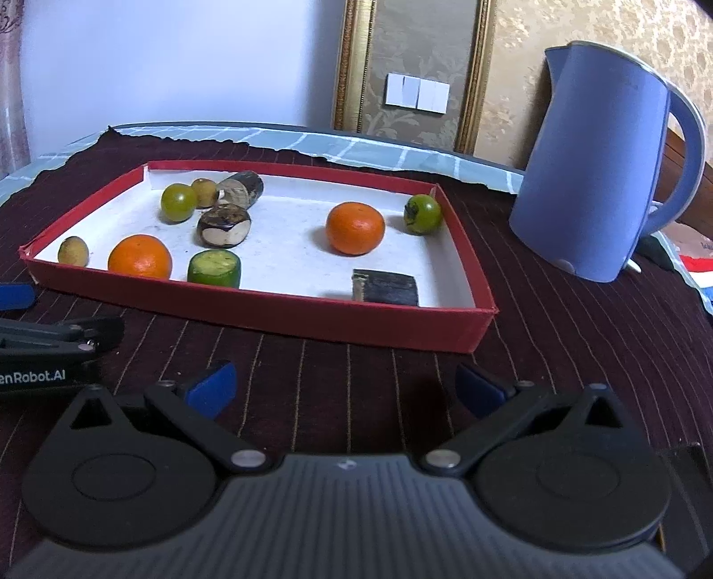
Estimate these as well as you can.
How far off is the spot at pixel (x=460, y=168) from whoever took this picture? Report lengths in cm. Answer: That's 48.4 centimetres.
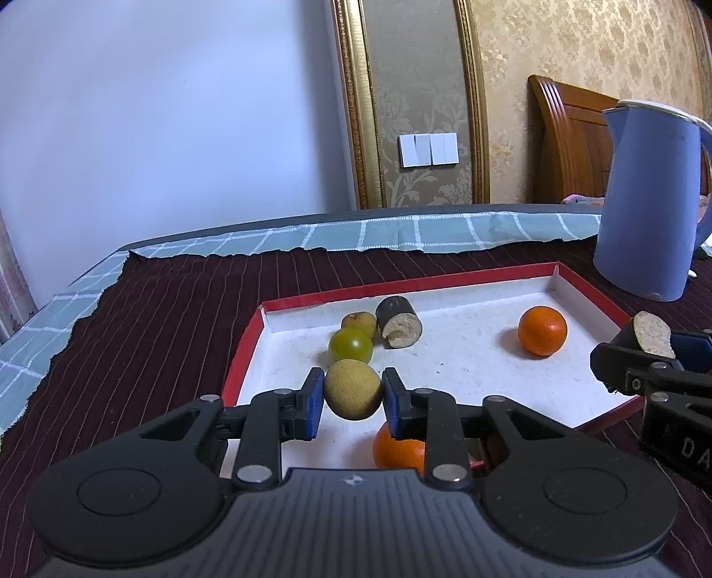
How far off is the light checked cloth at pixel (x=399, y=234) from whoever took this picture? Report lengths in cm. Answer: That's 51.0 centimetres.
